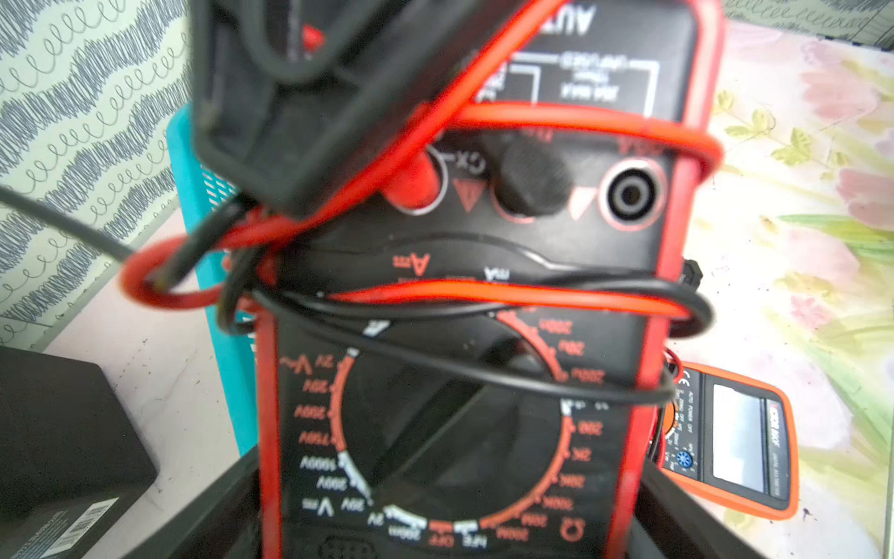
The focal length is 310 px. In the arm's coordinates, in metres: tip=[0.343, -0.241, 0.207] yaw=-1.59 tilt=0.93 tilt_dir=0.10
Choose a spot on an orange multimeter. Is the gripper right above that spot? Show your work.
Orange multimeter: at (731, 441)
Going straight down, the gripper lands at: (475, 440)
Offset right in the image ~ 0.173 m
Offset up in the image ~ 0.000 m
Image right, in the arm's axes = (cos(yaw), sin(yaw)) = (cos(-1.59), sin(-1.59)) = (-0.019, -1.000)
Image up, in the arm's axes = (-sin(yaw), cos(yaw)) = (1.000, -0.019)
Move = offset right * image right + offset up * image up = 0.173 * (-0.019, -1.000) + 0.000 * (1.000, -0.019) = (-0.003, -0.173) m
Goal = tip + move = (0.343, -0.241) + (-0.003, -0.173) = (0.340, -0.414) m
Distance to move = sqrt((-0.003)**2 + (-0.173)**2) = 0.173 m
Lined up (within 0.02 m)? 0.173 >= 0.02, so no
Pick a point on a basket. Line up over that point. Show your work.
Basket: at (203, 189)
Going straight down, the gripper lands at: (475, 440)
Offset right in the image ~ -0.221 m
Offset up in the image ~ 0.183 m
Image right, in the arm's axes = (cos(yaw), sin(yaw)) = (cos(-1.59), sin(-1.59)) = (-0.019, -1.000)
Image up, in the arm's axes = (-sin(yaw), cos(yaw)) = (1.000, -0.019)
Move = offset right * image right + offset up * image up = -0.221 * (-0.019, -1.000) + 0.183 * (1.000, -0.019) = (0.187, 0.218) m
Goal = tip + move = (0.343, -0.241) + (0.187, 0.218) = (0.530, -0.023) m
Distance to move = sqrt(0.187**2 + 0.218**2) = 0.287 m
Lined up before moving (within 0.02 m)? 0.287 >= 0.02, so no
